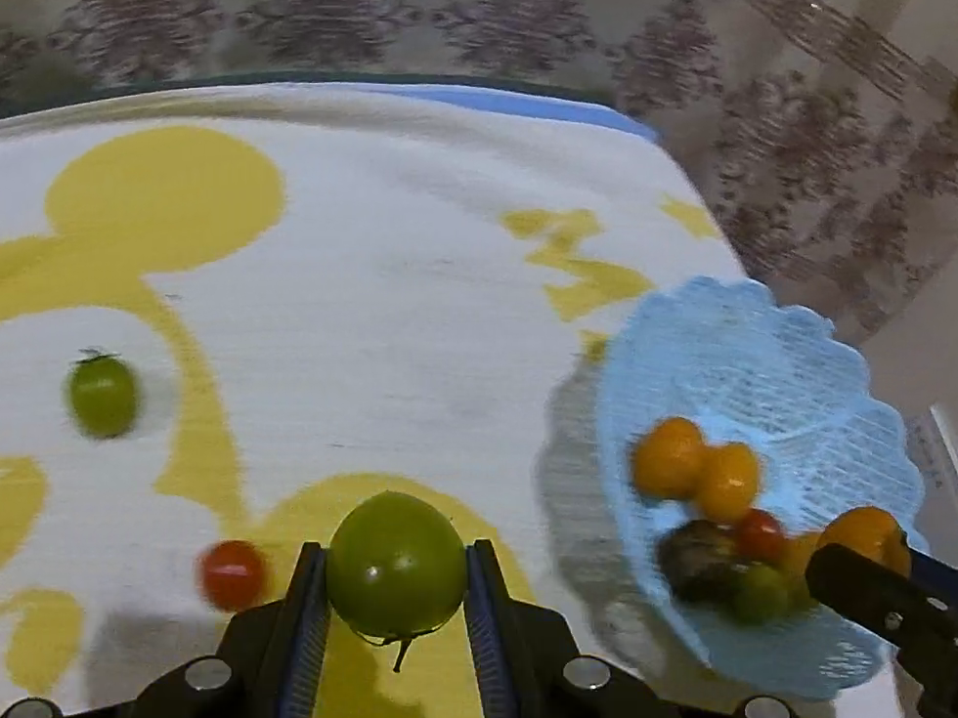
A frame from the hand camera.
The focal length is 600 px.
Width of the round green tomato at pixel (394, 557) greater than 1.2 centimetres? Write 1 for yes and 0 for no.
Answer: 1
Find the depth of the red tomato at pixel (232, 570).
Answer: 216 millimetres
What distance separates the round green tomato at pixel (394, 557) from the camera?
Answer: 110 millimetres
